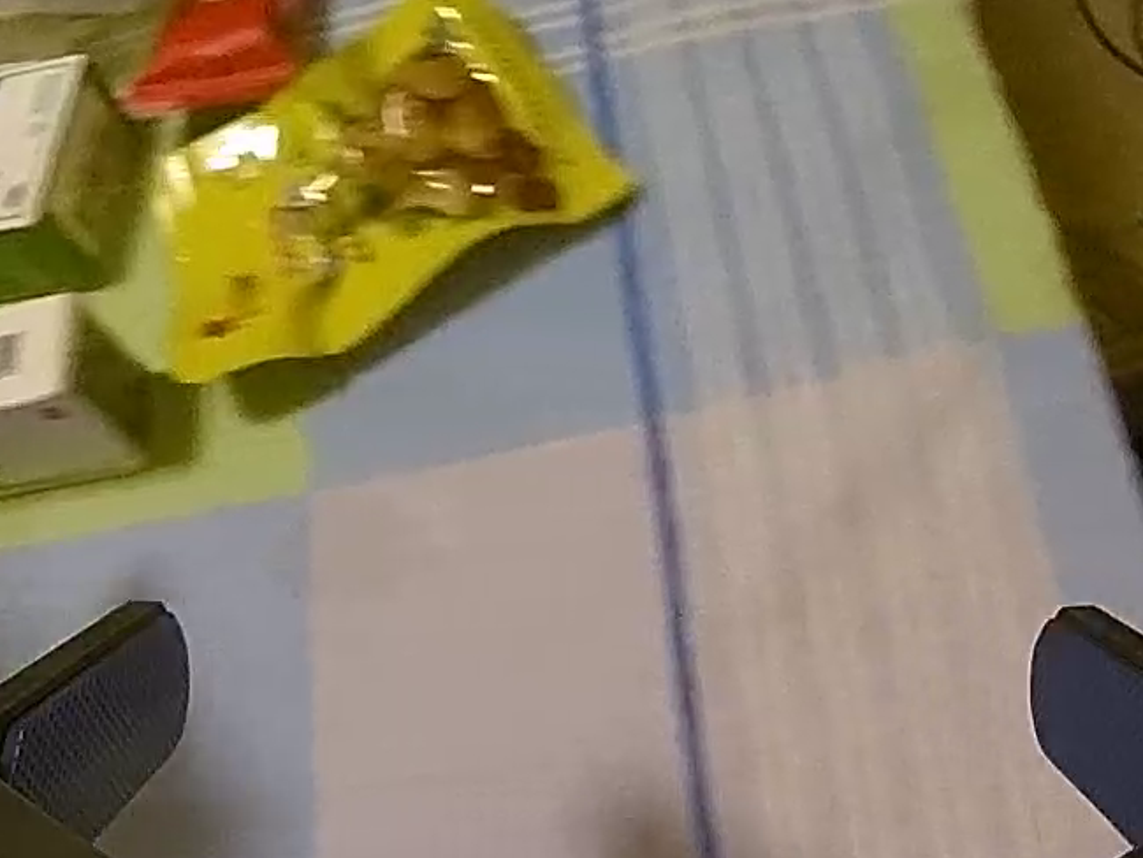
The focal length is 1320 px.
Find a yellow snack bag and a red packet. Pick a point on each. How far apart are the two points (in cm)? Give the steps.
Yellow snack bag: pixel (431, 138), depth ≈ 29.9 cm
Red packet: pixel (225, 41), depth ≈ 32.4 cm
Difference across the image ≈ 6.5 cm
Depth difference = 32.4 - 29.9 = 2.5 cm
Straight-line distance = √(difference across the image² + depth difference²) = √(6.5² + 2.5²) = 7.0 cm
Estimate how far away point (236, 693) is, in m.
0.26
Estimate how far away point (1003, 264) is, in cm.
27.3
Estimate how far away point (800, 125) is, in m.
0.30
